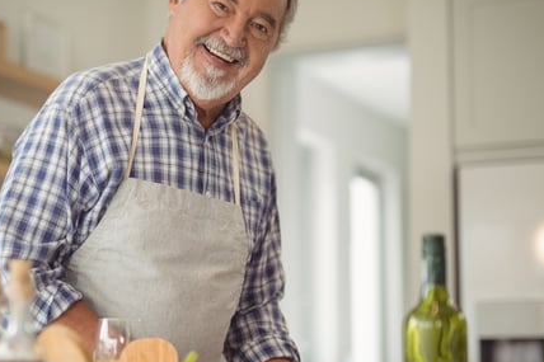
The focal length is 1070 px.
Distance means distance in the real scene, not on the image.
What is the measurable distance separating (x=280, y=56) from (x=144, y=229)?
11.4 ft

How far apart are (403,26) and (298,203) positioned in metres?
1.04

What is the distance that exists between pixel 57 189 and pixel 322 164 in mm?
5463

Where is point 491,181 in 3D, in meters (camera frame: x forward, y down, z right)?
(4.31, 0.00, 0.87)

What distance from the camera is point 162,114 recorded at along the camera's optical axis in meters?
2.02

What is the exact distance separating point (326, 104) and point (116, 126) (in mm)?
5467

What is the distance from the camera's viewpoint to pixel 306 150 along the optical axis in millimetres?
7185

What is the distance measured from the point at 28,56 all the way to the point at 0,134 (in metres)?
0.60

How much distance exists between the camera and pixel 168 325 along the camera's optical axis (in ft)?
6.02

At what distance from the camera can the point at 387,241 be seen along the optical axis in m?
8.17

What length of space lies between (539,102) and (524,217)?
1.54 feet

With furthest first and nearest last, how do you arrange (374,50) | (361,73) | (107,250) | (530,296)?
1. (361,73)
2. (374,50)
3. (530,296)
4. (107,250)

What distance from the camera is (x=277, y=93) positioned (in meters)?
5.34

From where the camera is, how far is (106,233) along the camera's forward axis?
1833 millimetres

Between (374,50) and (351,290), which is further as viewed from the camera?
(351,290)

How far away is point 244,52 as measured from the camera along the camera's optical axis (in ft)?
6.65

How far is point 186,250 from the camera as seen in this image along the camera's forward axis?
74.6 inches

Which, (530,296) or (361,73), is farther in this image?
(361,73)

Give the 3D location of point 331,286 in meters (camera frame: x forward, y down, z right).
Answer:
(6.86, 0.68, 0.38)

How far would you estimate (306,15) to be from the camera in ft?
16.9

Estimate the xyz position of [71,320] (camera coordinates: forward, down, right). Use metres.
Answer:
(1.61, 0.21, -0.31)

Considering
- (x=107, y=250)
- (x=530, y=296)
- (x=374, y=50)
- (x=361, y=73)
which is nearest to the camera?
(x=107, y=250)

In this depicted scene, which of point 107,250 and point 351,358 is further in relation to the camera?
point 351,358
